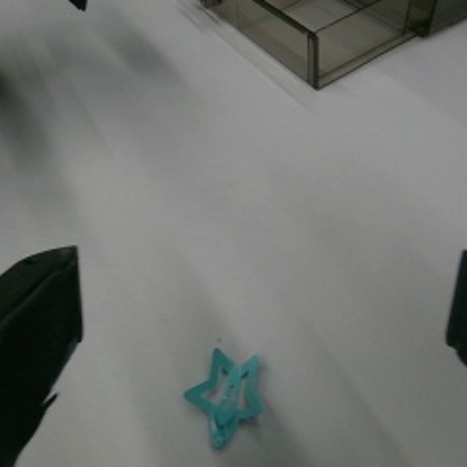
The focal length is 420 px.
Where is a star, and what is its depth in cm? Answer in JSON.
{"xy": [226, 397], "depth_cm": 13.8}
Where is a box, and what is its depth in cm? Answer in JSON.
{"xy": [339, 39], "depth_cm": 21.2}
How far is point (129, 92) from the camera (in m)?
0.248
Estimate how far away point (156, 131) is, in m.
0.223
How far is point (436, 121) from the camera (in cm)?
19.8
